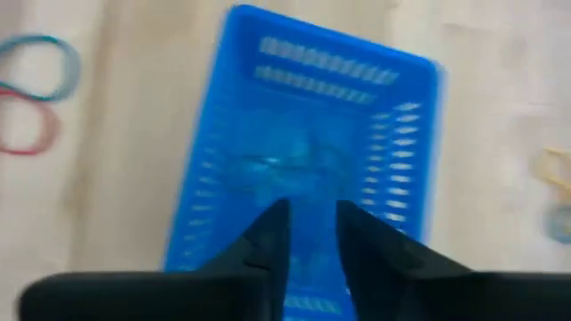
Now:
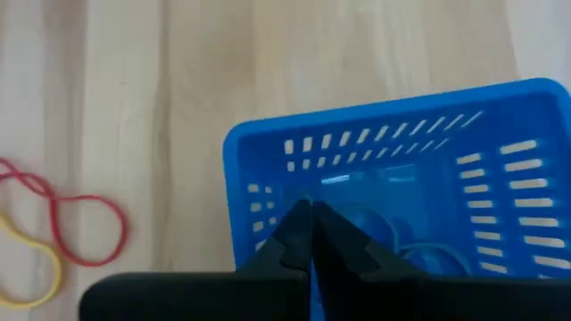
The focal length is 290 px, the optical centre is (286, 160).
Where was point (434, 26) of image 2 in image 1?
[335, 26]
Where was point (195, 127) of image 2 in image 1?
[129, 60]
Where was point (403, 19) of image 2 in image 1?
[314, 15]
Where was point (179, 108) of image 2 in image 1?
[117, 41]
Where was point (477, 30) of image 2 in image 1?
[364, 37]
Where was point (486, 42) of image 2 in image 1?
hidden
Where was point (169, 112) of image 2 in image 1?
[107, 43]
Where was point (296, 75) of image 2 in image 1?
hidden
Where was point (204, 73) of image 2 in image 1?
[145, 18]
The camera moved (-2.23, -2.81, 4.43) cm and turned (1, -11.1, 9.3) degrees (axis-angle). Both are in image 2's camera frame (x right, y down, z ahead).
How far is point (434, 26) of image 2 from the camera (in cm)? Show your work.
In image 1: (335, 26)
Lens distortion: small
Without the rotation = (335, 26) rotated by (-1, 11.1, -9.3) degrees = (371, 15)
Disparity in x = 371 − 434 = -63 px
Pixels from centre = 371 − 286 = 85 px
Depth = (focal length × move right − pixels from centre × move ahead) / disparity = (290 × (-2.23) − 85 × 4.43) / (-63) = (-646.7 − 376.55) / (-63) = -1023.25 / (-63) = 16.2 cm
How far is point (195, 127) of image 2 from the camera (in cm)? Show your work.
In image 1: (129, 60)
Lens distortion: small
Without the rotation = (129, 60) rotated by (-1, 11.1, -9.3) degrees = (184, 94)
Disparity in y = 94 − 127 = -33 px
Pixels from centre = 94 − 160 = -66 px
Depth = (focal length × move down − pixels from centre × move ahead) / disparity = (290 × (-2.81) − (-66) × 4.43) / (-33) = (-814.9 − (-292.38)) / (-33) = -522.52 / (-33) = 15.8 cm
